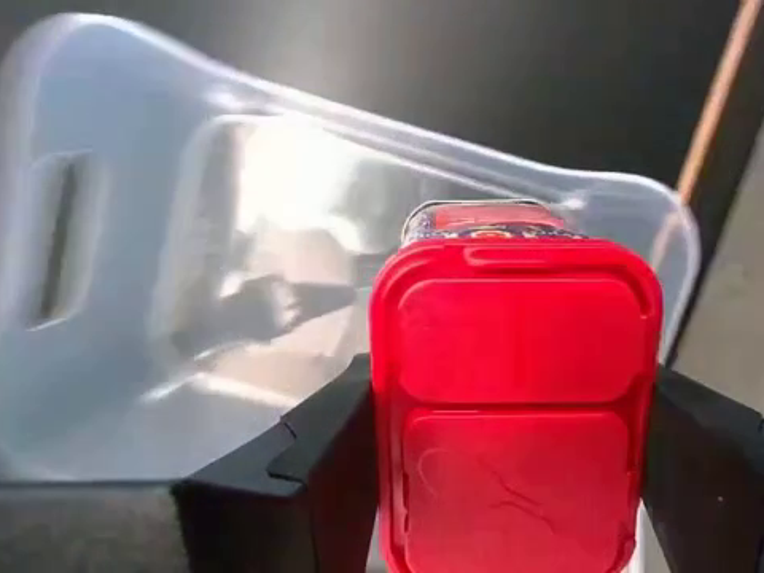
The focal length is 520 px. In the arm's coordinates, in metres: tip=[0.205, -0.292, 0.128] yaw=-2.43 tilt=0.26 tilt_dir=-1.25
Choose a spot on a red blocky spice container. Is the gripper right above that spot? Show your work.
Red blocky spice container: pixel (513, 398)
Going straight down, the gripper lands at: (500, 385)
Offset right in the image ≈ -0.002 m
Offset up in the image ≈ 0.004 m
Image right, in the arm's axes = (cos(yaw), sin(yaw)) = (cos(-2.43), sin(-2.43)) = (-0.757, -0.653)
Image up, in the arm's axes = (-sin(yaw), cos(yaw)) = (0.653, -0.757)
Move = offset right · image right + offset up · image up = -0.002 · (-0.757, -0.653) + 0.004 · (0.653, -0.757) = (0.004, -0.002) m
Goal = tip + move = (0.205, -0.292) + (0.004, -0.002) = (0.209, -0.294) m
Distance to move = √(0.004² + (-0.002)²) = 0.004 m
Lined up (within 0.02 m)? 0.004 < 0.02, so yes
